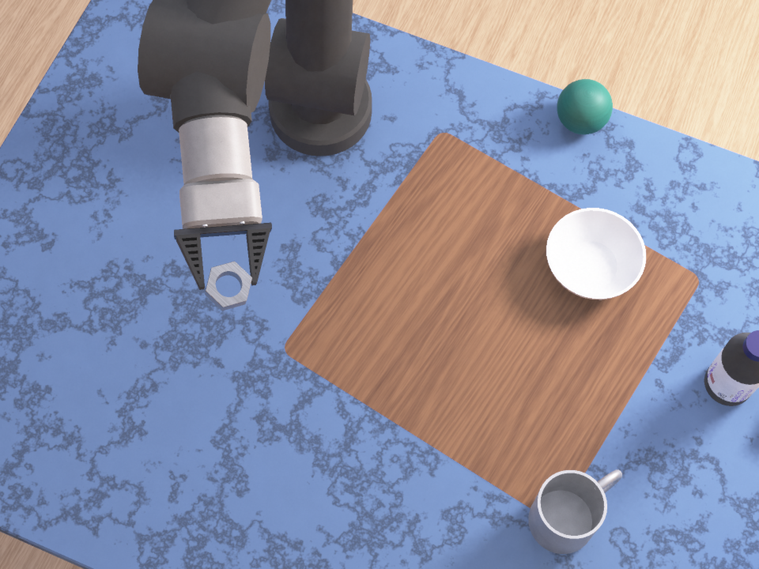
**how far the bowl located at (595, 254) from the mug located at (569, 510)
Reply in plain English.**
Approximately 1.0 feet.

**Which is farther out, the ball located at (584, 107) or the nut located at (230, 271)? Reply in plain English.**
The ball.

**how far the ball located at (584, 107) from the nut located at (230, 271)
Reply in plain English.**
Close to 1.8 feet.

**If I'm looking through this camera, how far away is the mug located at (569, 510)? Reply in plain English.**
Looks like 4.6 feet.

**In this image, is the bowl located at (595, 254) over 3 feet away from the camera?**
yes

